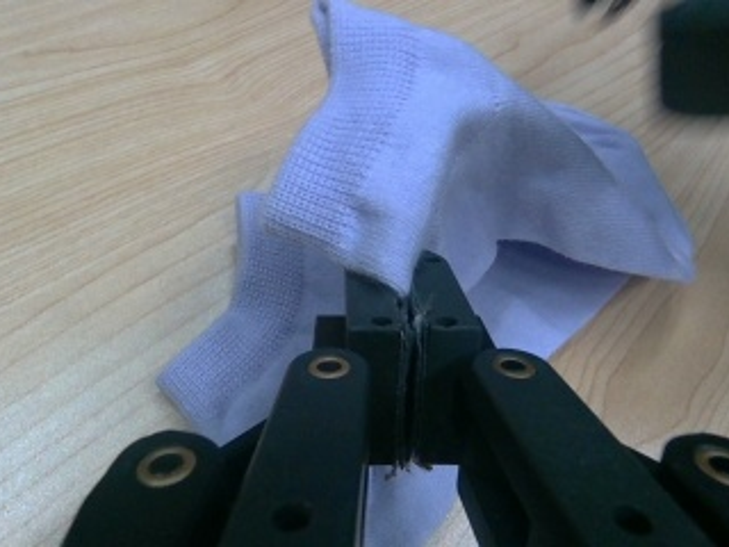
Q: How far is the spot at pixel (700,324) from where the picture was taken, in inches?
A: 6.5 in or so.
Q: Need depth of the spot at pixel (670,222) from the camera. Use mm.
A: 181 mm or so.
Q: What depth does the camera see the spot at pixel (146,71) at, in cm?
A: Looks like 18.0 cm.
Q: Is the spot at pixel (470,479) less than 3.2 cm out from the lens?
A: no
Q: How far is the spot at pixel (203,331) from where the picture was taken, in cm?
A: Its depth is about 12.2 cm.
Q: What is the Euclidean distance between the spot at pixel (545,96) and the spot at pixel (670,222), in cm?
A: Somewhere around 7.8 cm.
